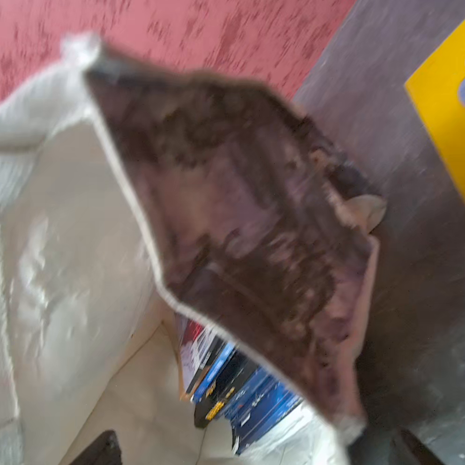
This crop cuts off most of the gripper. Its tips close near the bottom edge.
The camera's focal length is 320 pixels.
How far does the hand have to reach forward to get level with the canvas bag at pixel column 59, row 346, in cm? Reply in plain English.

Depth-wise, along the approach, the canvas bag lies in front of the fingers by 12.0 centimetres.

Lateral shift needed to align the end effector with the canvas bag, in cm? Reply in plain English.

The sideways correction needed to align the end effector with the canvas bag is 14.0 centimetres to the left.

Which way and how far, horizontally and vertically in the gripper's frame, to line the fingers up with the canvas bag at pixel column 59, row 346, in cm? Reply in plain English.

The in-plane displacement from the gripper axis to the canvas bag at pixel column 59, row 346 amounts to 14.0 centimetres to the left and 6.0 centimetres down.

